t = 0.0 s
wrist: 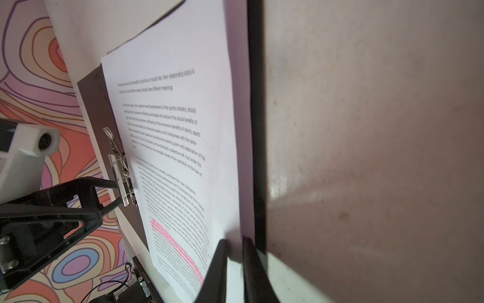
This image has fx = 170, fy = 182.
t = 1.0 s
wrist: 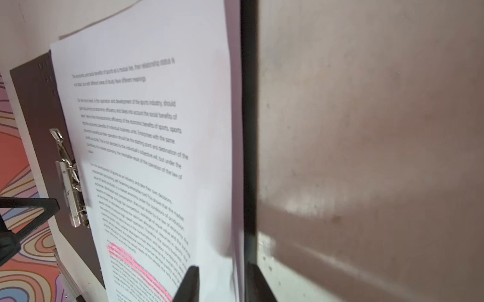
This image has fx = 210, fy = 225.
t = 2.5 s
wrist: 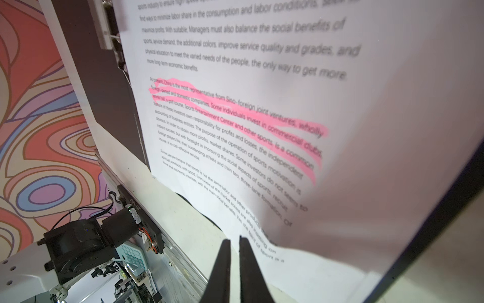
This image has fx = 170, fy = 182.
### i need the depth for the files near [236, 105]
3.7 inches

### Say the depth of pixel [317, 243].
3.8 inches

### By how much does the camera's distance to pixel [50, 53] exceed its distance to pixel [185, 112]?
11.7 inches

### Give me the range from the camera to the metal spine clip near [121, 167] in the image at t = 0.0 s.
9.4 inches

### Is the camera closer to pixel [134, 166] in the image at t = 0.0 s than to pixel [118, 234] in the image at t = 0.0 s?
yes

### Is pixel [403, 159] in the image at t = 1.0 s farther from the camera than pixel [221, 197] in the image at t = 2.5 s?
no

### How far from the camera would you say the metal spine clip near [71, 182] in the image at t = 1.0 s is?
8.9 inches

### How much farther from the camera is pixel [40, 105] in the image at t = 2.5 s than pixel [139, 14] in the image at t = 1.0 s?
13.1 inches

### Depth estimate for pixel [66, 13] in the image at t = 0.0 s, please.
11.3 inches

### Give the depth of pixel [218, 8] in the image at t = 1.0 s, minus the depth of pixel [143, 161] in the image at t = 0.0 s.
-4.3 inches

